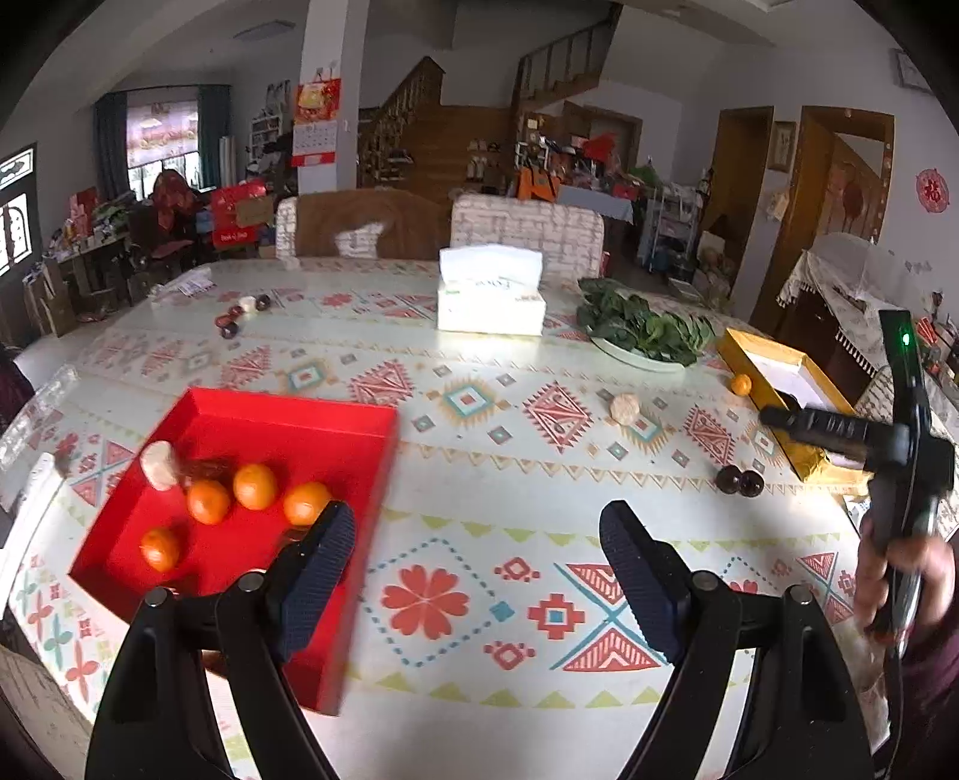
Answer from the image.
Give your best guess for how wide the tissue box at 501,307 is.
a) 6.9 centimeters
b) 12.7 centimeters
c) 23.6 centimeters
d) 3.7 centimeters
a
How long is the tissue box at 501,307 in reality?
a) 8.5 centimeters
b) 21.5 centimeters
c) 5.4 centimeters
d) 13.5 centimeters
d
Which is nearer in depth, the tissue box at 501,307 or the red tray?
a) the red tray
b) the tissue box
a
